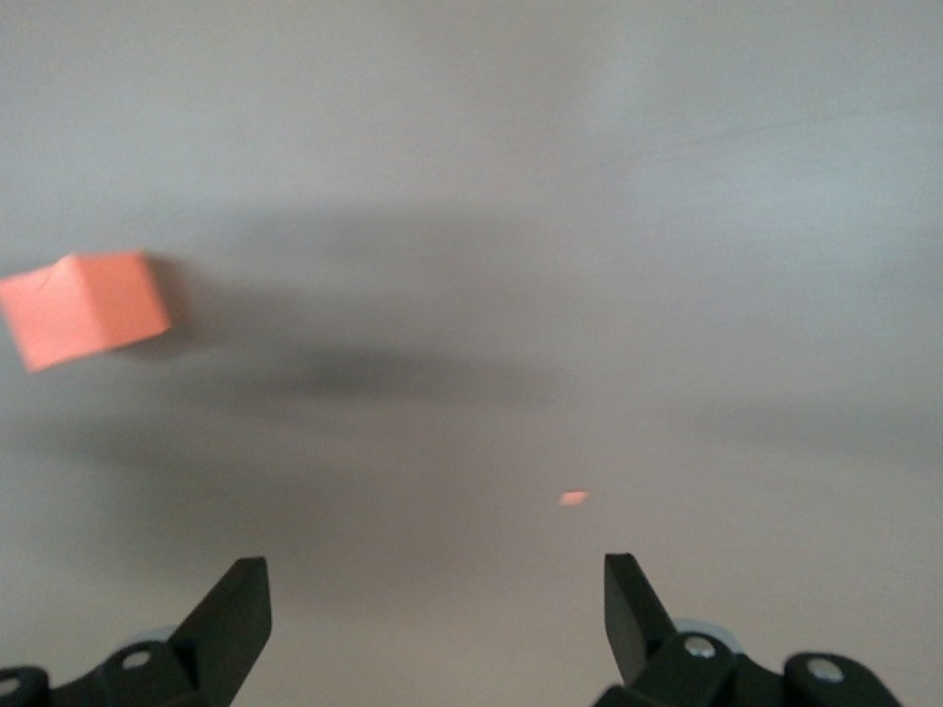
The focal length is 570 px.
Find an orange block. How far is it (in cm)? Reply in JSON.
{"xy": [77, 308], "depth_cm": 35.9}
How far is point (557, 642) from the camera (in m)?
0.436
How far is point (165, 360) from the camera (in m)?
0.424
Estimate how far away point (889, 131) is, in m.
0.319
